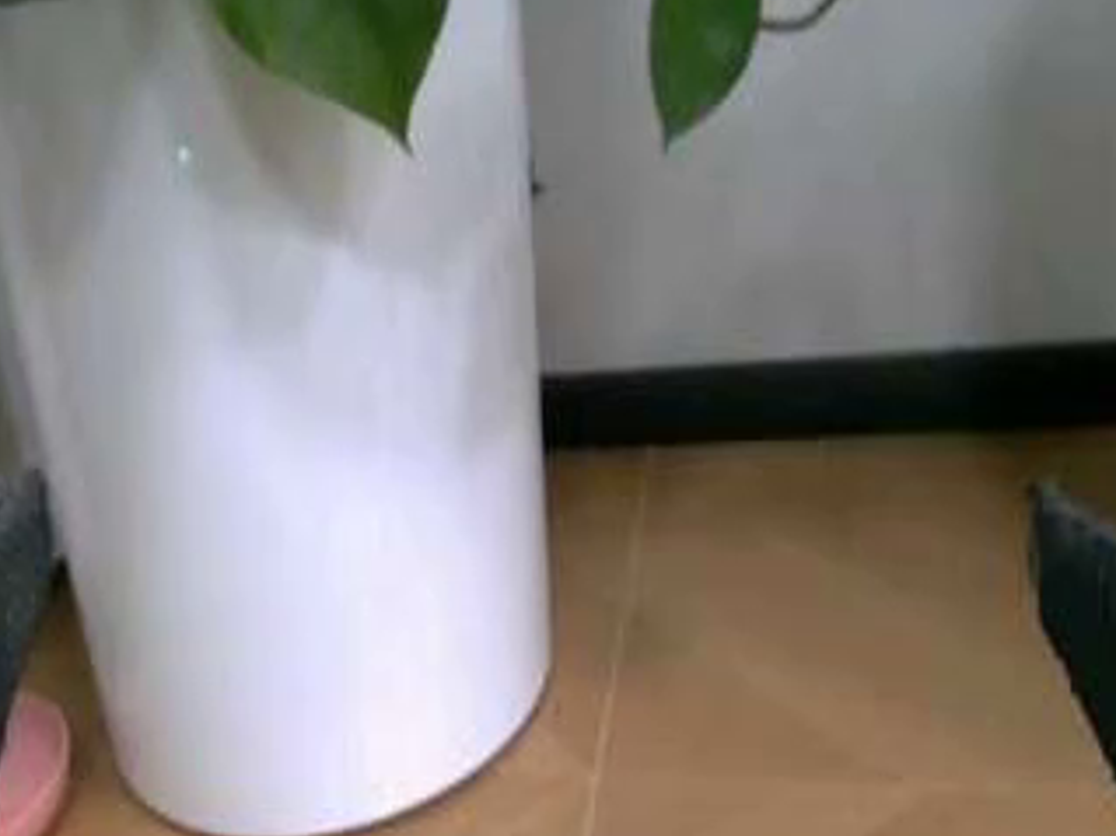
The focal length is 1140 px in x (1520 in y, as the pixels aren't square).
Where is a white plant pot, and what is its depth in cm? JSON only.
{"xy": [267, 306], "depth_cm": 63.8}
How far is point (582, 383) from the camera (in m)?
1.175
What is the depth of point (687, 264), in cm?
111.9
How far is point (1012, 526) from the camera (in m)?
0.919
